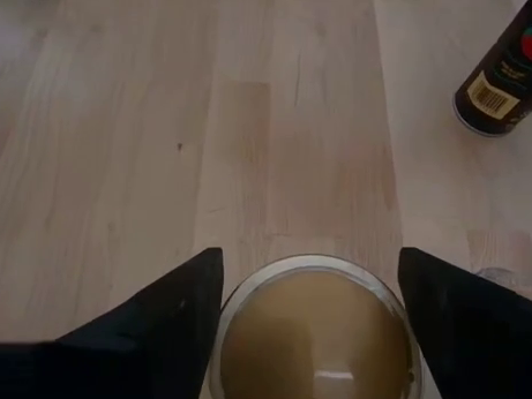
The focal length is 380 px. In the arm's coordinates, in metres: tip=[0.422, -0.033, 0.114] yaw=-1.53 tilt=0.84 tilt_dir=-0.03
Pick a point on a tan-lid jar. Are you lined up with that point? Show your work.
Tan-lid jar: at (316, 334)
Spot straight below the gripper: (313, 265)
Gap right in the picture ≈ 0.000 m
Gap up in the picture ≈ -0.019 m
Picture right, in the arm's axes = (cos(yaw), sin(yaw)) = (cos(-1.53), sin(-1.53)) = (0.041, -0.999)
Picture up, in the arm's axes = (-sin(yaw), cos(yaw)) = (0.999, 0.041)
Move = gap right * picture right + gap up * picture up = 0.000 * (0.041, -0.999) + (-0.019) * (0.999, 0.041) = (-0.019, -0.001) m
New position = tip + move = (0.422, -0.033) + (-0.019, -0.001) = (0.403, -0.034) m
Length of the move = sqrt((-0.019)^2 + (-0.001)^2) = 0.019 m
Lined up (within 0.02 m)? 0.019 < 0.02, so yes
